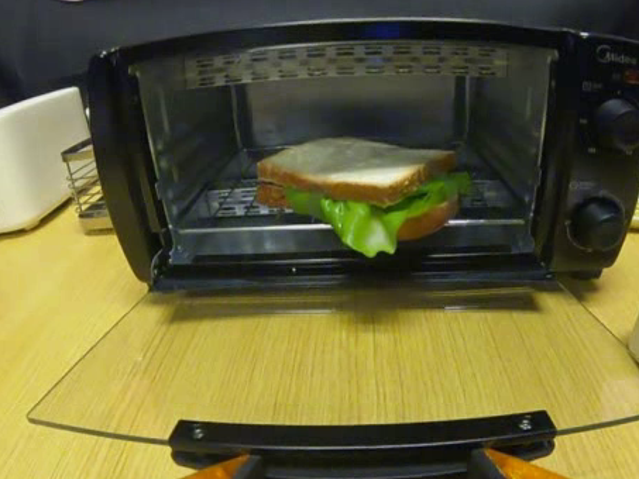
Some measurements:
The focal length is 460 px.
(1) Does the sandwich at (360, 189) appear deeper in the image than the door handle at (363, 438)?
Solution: yes
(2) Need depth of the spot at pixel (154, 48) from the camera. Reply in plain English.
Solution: The spot at pixel (154, 48) sits 21.7 centimetres from the camera.
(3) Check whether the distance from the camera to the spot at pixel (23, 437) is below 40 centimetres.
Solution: yes
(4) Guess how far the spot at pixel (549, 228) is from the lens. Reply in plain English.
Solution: The distance from the camera to the spot at pixel (549, 228) is 26.2 centimetres.
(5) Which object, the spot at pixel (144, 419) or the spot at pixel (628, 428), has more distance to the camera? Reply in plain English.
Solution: Of the spot at pixel (144, 419) and the spot at pixel (628, 428), the one with the larger depth is the spot at pixel (144, 419).
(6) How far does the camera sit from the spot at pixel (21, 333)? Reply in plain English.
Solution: The spot at pixel (21, 333) has a depth from the camera of 28.8 centimetres.
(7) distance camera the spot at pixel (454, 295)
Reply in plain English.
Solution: By my estimate, the spot at pixel (454, 295) is 29.5 centimetres from the camera.
